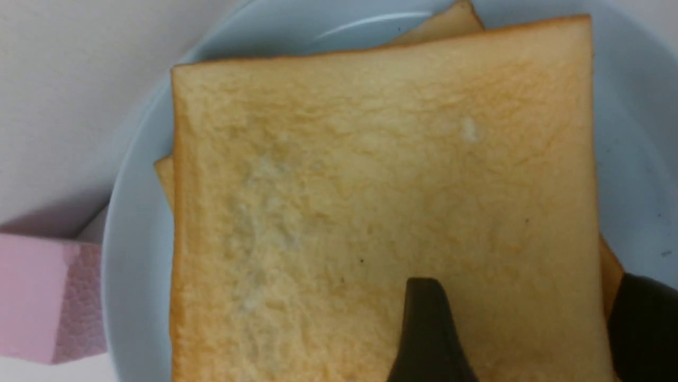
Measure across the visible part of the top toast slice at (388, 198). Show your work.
Actual size ≈ 11.3 cm
Opposite edges: (174, 200), (596, 198)
Apparent size = √((596 - 174)² + (200 - 198)²) = 422 px
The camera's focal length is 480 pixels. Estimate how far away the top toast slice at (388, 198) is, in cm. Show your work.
Distance from the camera = focal length × actual size / apparent size = 480 × 11.3 / 422 = 12.9 cm
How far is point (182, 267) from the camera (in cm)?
13.5
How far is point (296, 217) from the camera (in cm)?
13.2
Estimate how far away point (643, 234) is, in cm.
14.2
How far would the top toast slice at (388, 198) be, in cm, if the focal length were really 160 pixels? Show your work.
Distance from the camera = focal length × actual size / apparent size = 160 × 11.3 / 422 = 4.3 cm
